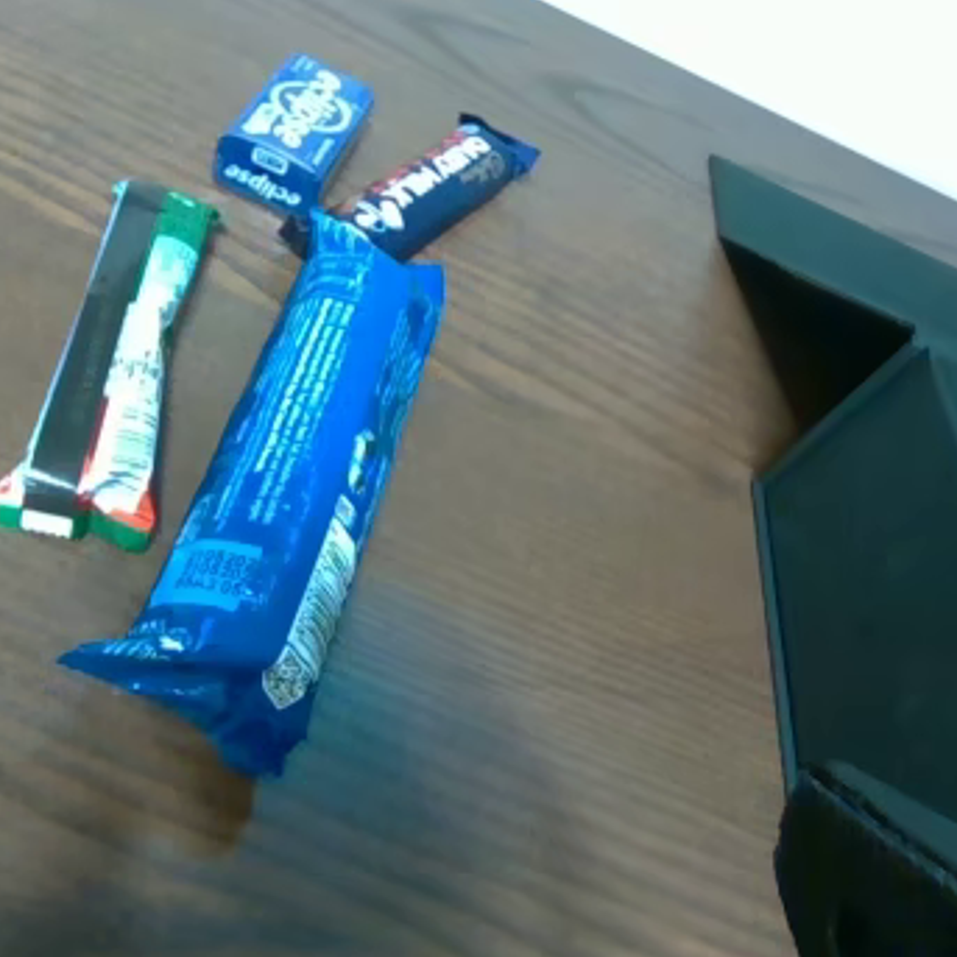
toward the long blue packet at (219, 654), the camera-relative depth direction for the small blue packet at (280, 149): closer
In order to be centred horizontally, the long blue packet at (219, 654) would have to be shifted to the right.
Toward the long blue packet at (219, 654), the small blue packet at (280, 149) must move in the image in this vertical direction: down.
